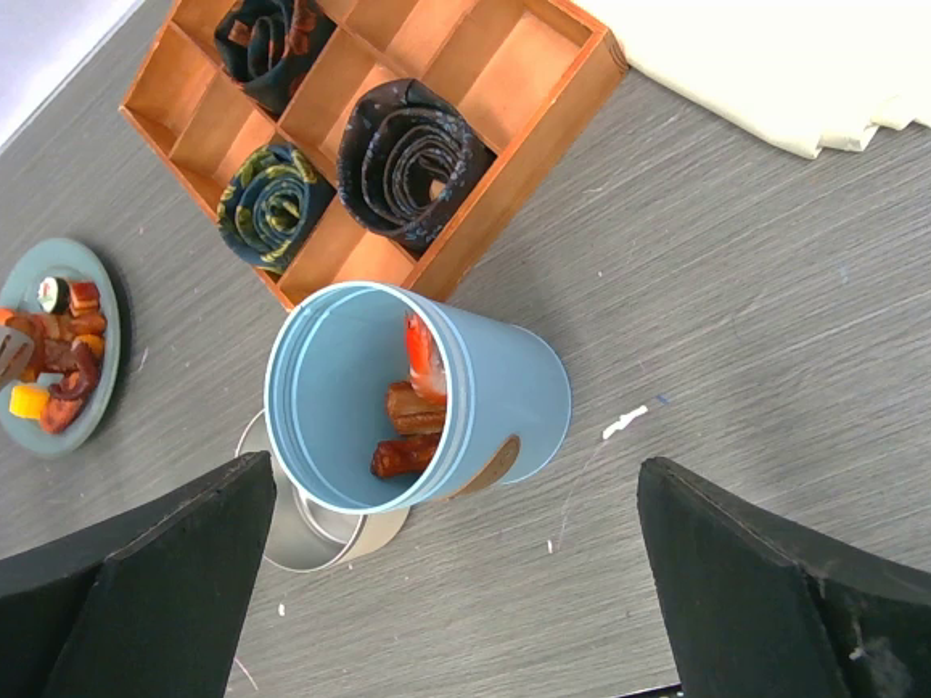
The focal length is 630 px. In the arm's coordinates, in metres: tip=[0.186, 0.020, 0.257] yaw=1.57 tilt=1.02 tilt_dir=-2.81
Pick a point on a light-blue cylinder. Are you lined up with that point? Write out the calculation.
Light-blue cylinder: pixel (512, 402)
Where the gripper would land, going straight down: (657, 448)
Gap right in the image ≈ -0.051 m
Gap up in the image ≈ 0.024 m
Image right, in the arm's axes = (cos(yaw), sin(yaw)) = (cos(1.57), sin(1.57)) = (0.001, 1.000)
Image up, in the arm's axes = (-sin(yaw), cos(yaw)) = (-1.000, 0.001)
Move = gap right * image right + gap up * image up = -0.051 * (0.001, 1.000) + 0.024 * (-1.000, 0.001) = (-0.024, -0.051) m
New position = tip + move = (0.186, 0.020) + (-0.024, -0.051) = (0.162, -0.031) m
Distance to move = sqrt((-0.024)^2 + (-0.051)^2) = 0.056 m
Lined up (within 0.02 m)? 0.056 >= 0.02, so no
